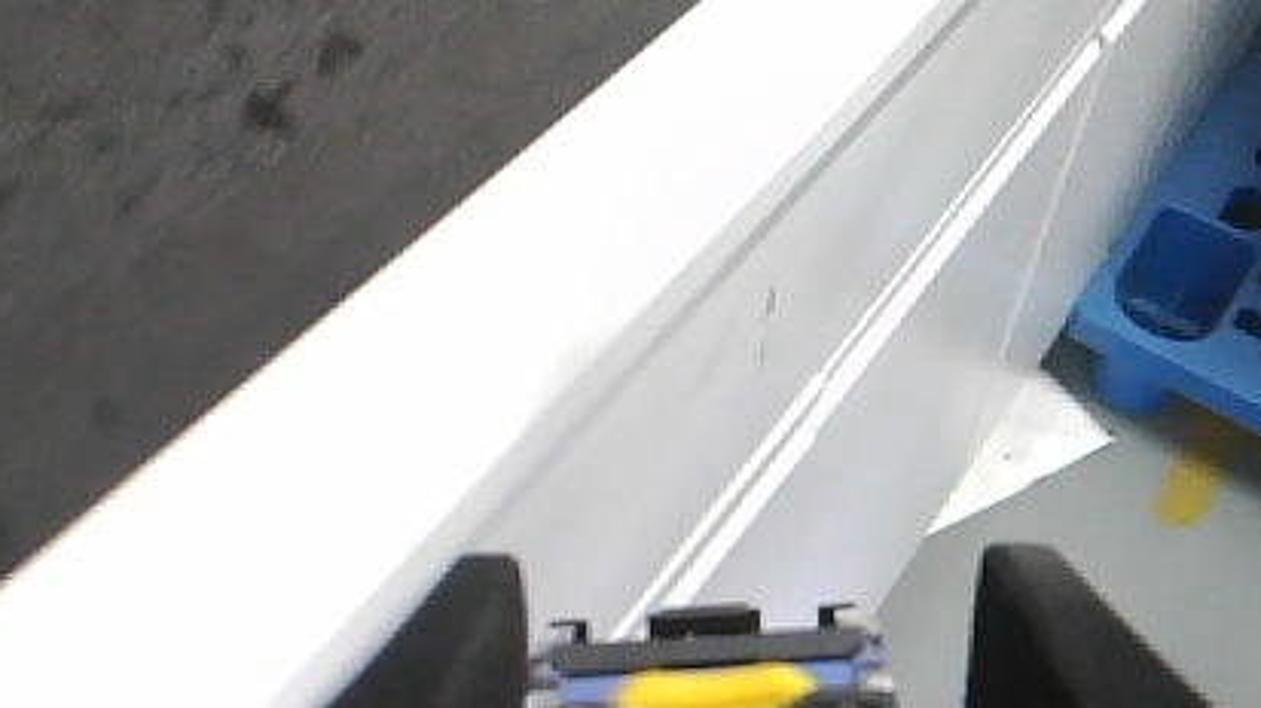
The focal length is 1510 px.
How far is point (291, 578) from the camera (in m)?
0.318
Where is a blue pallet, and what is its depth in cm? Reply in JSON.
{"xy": [1204, 303], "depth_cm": 132.5}
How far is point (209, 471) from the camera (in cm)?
33.2
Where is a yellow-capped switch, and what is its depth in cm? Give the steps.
Position in the image: (694, 700)
Edges: (615, 704), (810, 693)
Size in pixels = √((810 - 615)² + (704 - 693)²) = 195 px
True size ≈ 1.4 cm
Distance = focal length × true size / size in pixels = 1510 × 1.4 / 195 = 10.8 cm
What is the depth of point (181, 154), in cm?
43.0
